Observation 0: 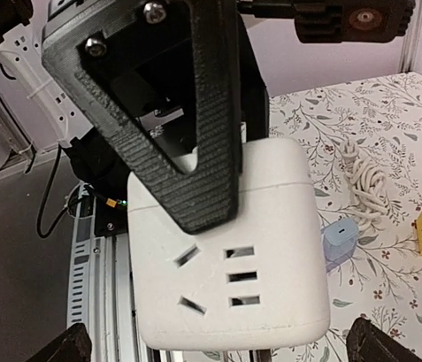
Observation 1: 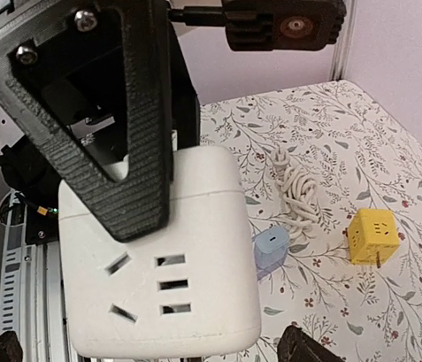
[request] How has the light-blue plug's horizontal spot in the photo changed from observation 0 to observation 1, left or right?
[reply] left
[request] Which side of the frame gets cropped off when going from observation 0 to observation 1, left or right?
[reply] left
